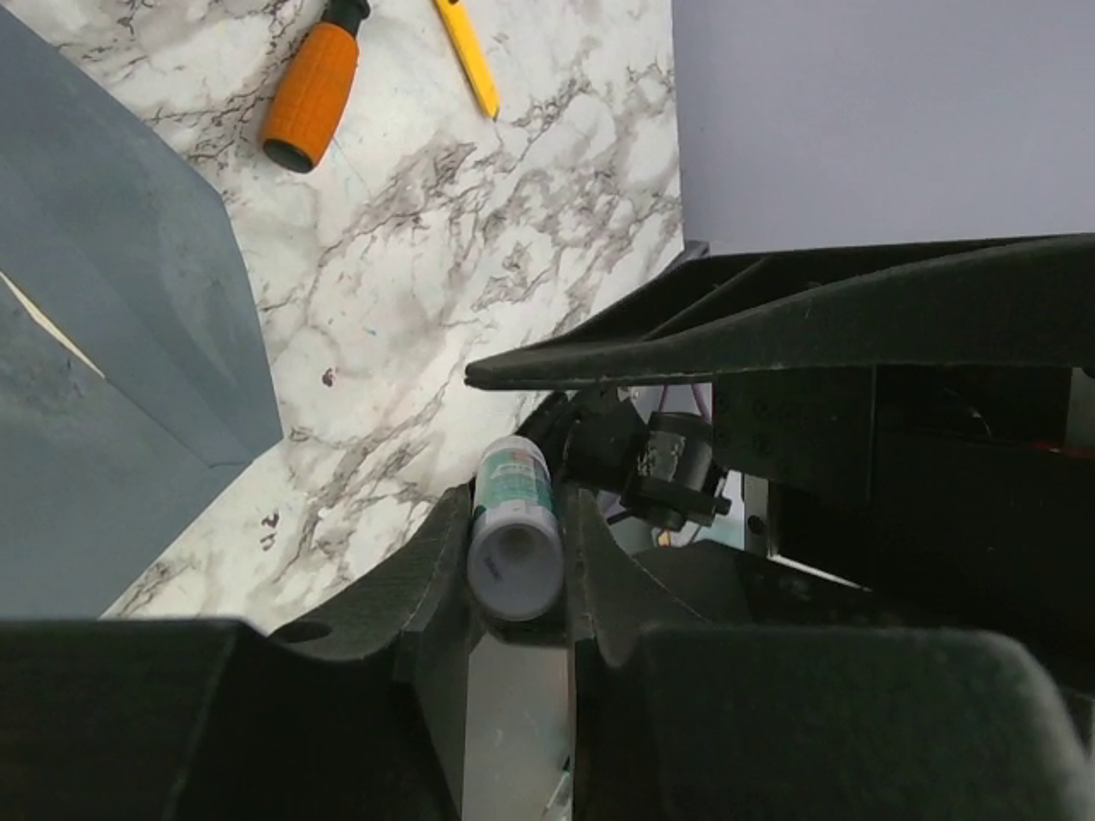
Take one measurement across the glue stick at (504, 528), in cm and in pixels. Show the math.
True span ≈ 1.4 cm
Edges: (473, 528), (556, 528)
Apparent span = 556 - 473 = 83 px
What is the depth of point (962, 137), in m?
0.556
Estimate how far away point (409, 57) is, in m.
0.353
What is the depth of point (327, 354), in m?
0.353
